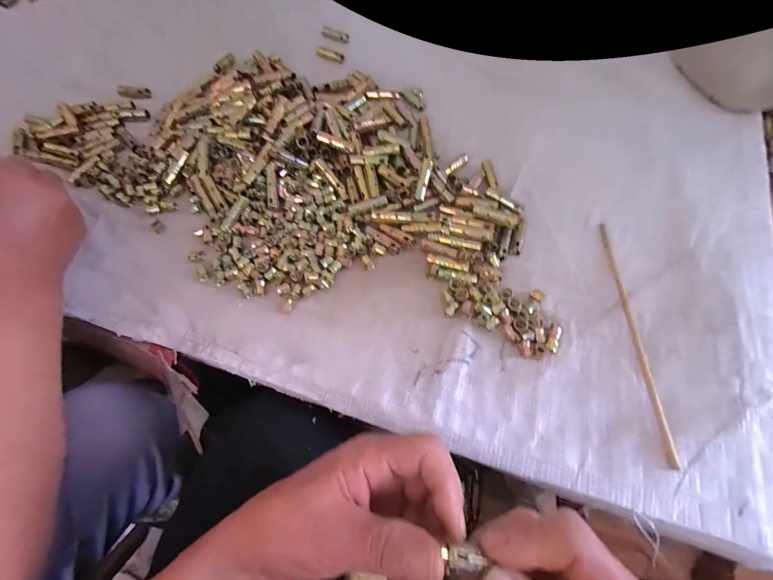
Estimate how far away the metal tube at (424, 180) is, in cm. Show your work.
Edges: (428, 158), (418, 201)
Actual size ≈ 4.6 cm
Size in pixels = √((428 − 418)² + (201 − 158)²) = 44 px
Focal length ≈ 350 px
Depth = focal length × actual size ÷ size in pixels = 350 × 4.6 ÷ 44 = 36.6 cm
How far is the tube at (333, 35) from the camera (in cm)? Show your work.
Edges: (321, 31), (349, 39)
Actual size ≈ 4.2 cm
Size in pixels = √((349 − 321)² + (39 − 31)²) = 29 px
Depth = focal length × actual size ÷ size in pixels = 350 × 4.2 ÷ 29 = 50.7 cm
